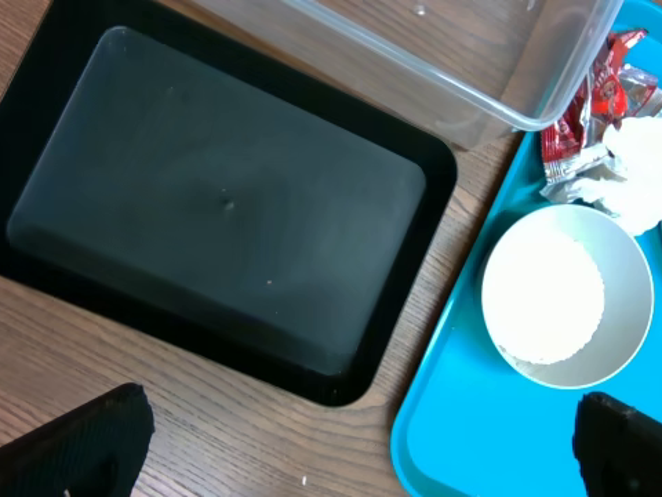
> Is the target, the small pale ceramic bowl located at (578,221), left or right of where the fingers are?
right
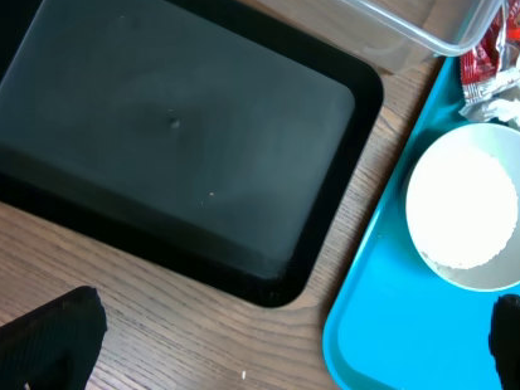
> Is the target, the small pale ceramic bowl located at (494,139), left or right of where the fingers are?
right
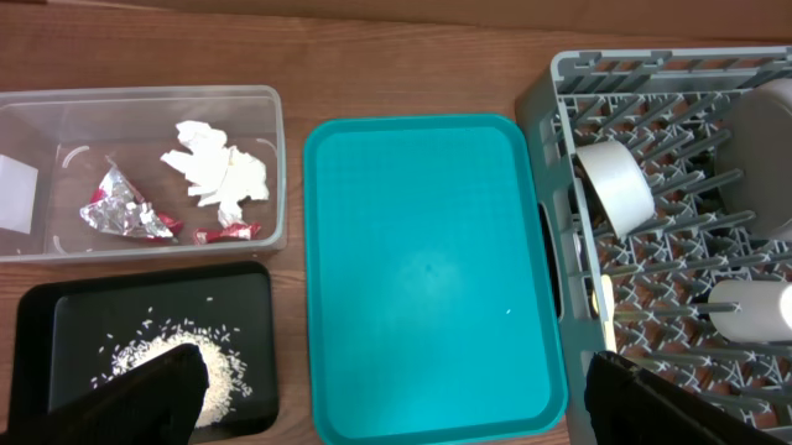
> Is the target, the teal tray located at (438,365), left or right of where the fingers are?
right
